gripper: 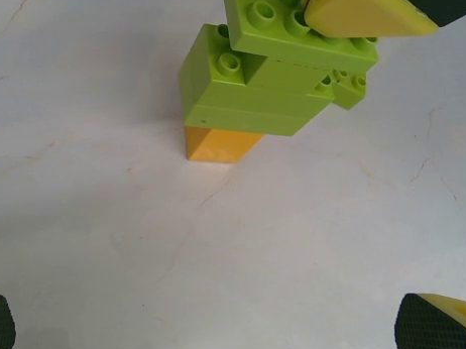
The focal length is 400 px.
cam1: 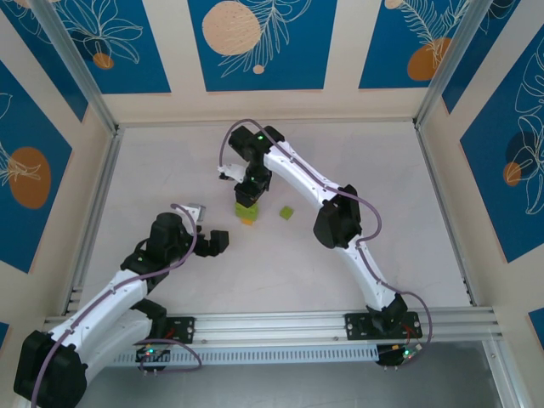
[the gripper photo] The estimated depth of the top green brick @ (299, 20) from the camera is 6in.
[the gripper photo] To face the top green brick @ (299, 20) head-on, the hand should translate 1in right and 2in up.
